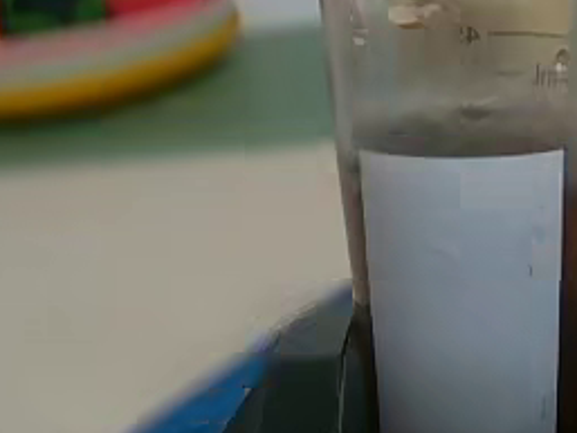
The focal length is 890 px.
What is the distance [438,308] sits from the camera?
0.248 ft

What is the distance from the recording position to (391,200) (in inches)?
3.01

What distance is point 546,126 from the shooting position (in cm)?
7.2

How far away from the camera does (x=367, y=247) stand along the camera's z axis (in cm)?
8.0

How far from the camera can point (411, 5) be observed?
72 mm

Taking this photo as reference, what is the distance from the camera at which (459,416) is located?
0.253 ft

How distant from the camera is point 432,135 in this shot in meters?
0.073

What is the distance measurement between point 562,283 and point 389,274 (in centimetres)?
1.5

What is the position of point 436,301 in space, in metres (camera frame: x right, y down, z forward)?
(0.013, 0.007, 0.076)

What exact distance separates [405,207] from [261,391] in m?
0.020

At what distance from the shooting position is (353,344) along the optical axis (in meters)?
0.084

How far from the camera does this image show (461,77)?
0.072 metres

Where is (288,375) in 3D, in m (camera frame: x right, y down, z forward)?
(0.000, 0.014, 0.076)

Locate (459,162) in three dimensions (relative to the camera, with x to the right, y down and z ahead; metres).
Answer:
(0.014, -0.004, 0.073)
